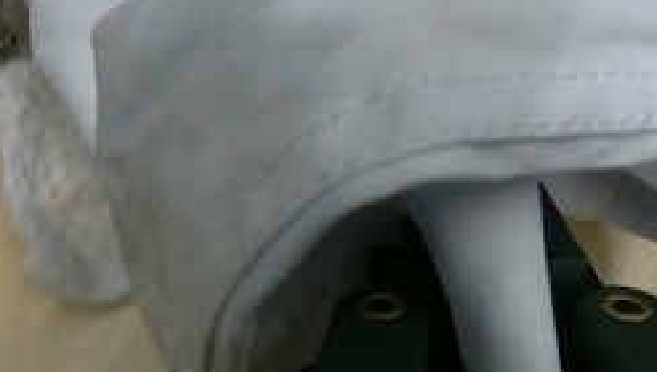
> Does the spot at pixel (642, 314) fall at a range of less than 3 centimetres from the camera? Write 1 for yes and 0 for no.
0
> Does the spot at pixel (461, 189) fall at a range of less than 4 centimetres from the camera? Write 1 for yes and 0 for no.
0
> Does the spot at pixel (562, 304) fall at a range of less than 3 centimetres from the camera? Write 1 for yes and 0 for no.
0
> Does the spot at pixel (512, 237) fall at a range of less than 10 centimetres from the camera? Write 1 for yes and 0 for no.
1
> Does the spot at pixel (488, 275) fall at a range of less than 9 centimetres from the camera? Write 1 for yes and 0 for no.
1
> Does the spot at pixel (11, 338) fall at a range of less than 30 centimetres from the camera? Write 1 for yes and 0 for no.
1
